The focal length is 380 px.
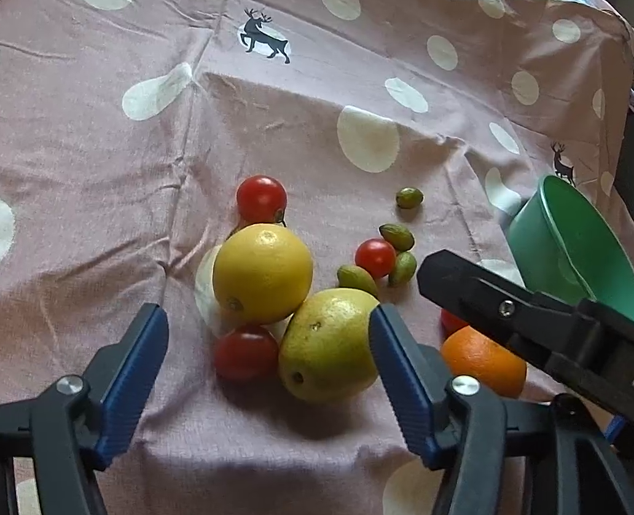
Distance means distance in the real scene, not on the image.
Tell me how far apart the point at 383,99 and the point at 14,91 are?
392 millimetres

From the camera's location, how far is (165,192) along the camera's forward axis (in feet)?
0.630

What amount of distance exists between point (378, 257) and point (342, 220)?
0.164 ft

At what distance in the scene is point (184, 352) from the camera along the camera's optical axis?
0.165 metres

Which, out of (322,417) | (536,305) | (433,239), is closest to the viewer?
(536,305)

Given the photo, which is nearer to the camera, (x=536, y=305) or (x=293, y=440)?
(x=536, y=305)

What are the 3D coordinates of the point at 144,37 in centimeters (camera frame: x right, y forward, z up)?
(-17.0, 30.1, 21.9)

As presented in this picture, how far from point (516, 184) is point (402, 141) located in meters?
0.226

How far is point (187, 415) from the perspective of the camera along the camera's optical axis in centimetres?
15.0

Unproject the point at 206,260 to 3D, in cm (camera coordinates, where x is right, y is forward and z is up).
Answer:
(-6.2, 20.8, -0.2)

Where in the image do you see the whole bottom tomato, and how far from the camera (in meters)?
(246, 353), 0.172 meters

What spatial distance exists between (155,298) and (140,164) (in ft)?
0.322

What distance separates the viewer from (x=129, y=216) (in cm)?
17.9

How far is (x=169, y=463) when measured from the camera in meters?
0.124

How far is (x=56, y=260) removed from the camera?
0.155 metres

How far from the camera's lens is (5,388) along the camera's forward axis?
124 mm

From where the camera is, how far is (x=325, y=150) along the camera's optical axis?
12.00 inches

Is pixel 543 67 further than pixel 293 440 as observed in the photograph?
Yes
